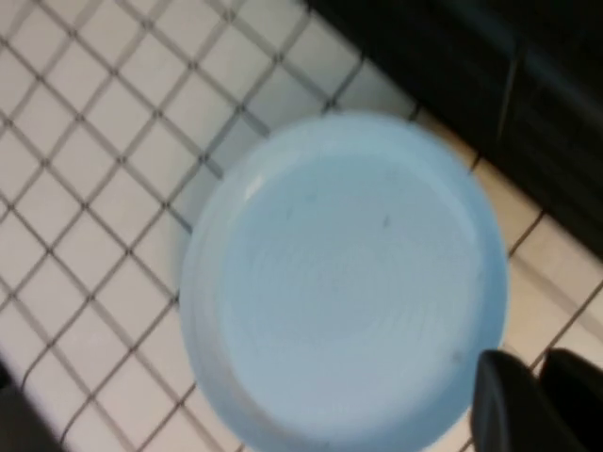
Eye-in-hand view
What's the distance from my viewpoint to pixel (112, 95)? 0.464 metres.
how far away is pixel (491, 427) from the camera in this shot 0.096 metres.
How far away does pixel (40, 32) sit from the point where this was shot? 0.489 metres.
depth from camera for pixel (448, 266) 0.365 metres.
